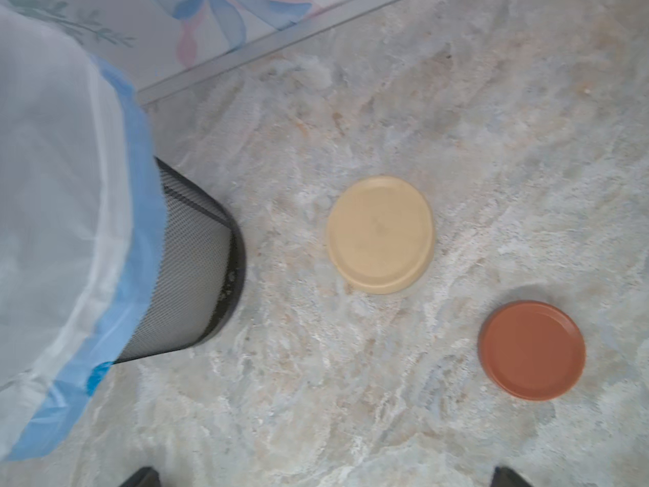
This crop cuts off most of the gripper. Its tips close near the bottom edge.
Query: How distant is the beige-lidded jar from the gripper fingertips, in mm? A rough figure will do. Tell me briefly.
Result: Around 189 mm, I'd say.
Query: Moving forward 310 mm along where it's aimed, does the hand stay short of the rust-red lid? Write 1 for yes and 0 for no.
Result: 0
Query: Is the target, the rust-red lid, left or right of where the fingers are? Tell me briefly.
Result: From what I can see, right.
